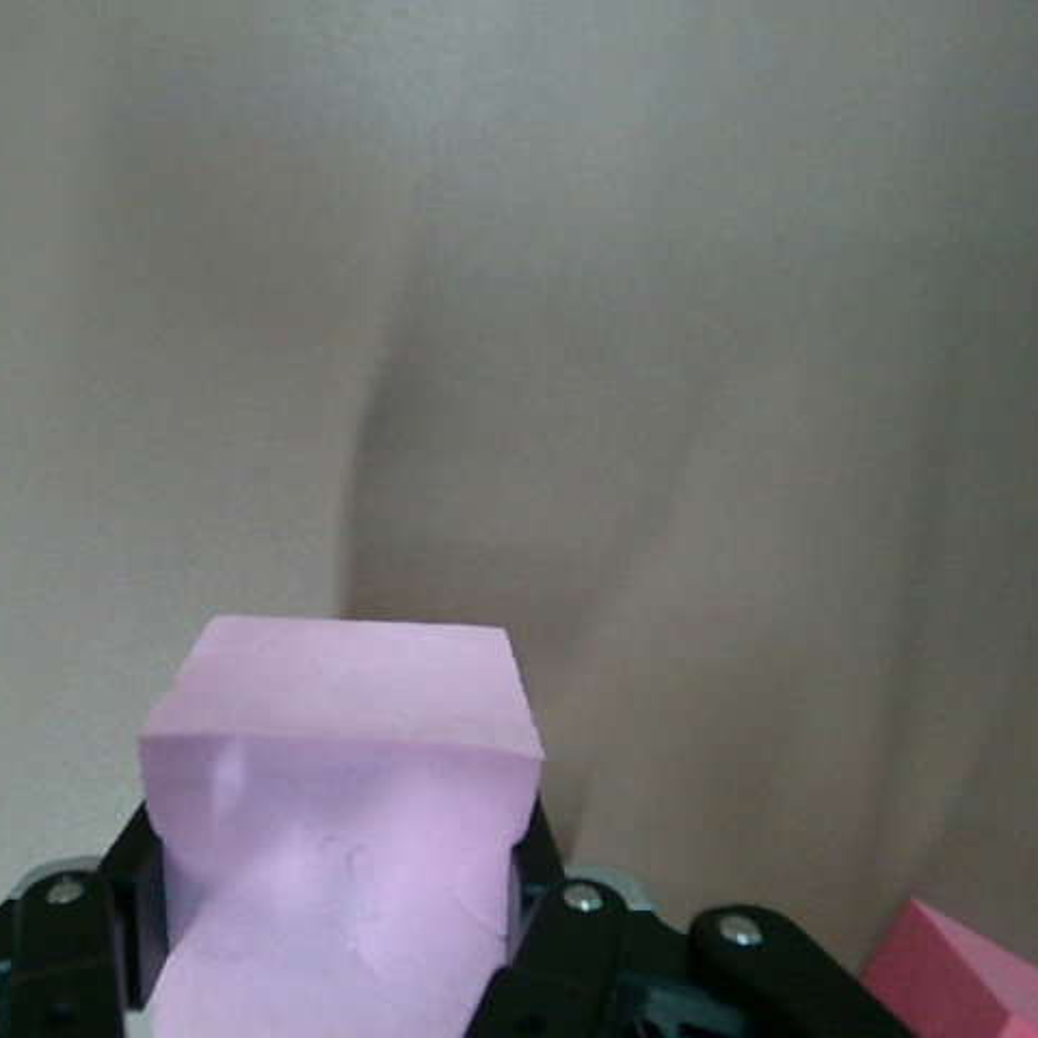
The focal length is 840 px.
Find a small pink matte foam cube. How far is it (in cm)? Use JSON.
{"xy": [340, 768], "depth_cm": 12.6}
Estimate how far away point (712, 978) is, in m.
0.102
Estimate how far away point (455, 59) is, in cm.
22.4
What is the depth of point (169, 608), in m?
0.241
